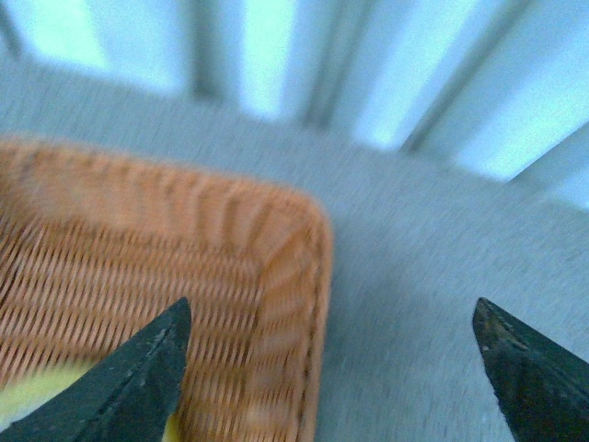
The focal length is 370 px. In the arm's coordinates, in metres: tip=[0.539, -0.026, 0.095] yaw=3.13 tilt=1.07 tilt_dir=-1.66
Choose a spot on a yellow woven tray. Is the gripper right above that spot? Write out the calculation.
Yellow woven tray: pixel (109, 238)
Spot straight below the gripper: (271, 380)
Gap right in the picture ≈ -0.125 m
Gap up in the picture ≈ 0.098 m
Picture right, in the arm's axes = (cos(yaw), sin(yaw)) = (cos(3.13), sin(3.13)) = (-1.000, 0.012)
Picture up, in the arm's axes = (-sin(yaw), cos(yaw)) = (-0.012, -1.000)
Move = gap right · picture right + gap up · picture up = -0.125 · (-1.000, 0.012) + 0.098 · (-0.012, -1.000) = (0.124, -0.100) m
New position = tip + move = (0.539, -0.026) + (0.124, -0.100) = (0.663, -0.126) m
Length of the move = √(0.124² + (-0.100)²) = 0.159 m
Lined up (within 0.02 m)? 0.159 ≥ 0.02, so no
